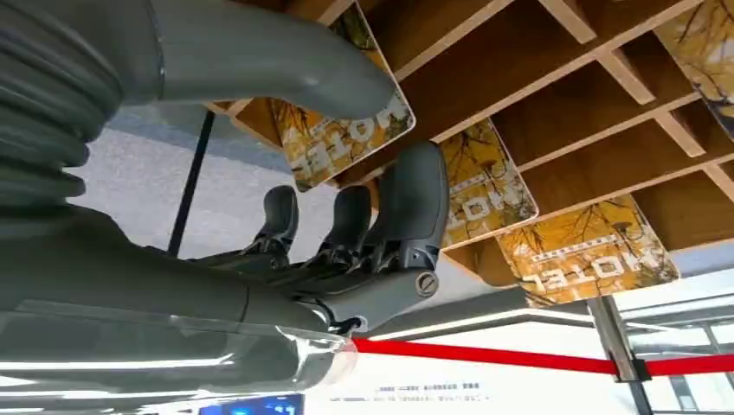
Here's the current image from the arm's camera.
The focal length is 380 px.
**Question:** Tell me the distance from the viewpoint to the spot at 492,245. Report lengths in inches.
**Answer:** 7.6 in.

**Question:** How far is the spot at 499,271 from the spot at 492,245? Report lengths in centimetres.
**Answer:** 1.4 cm.

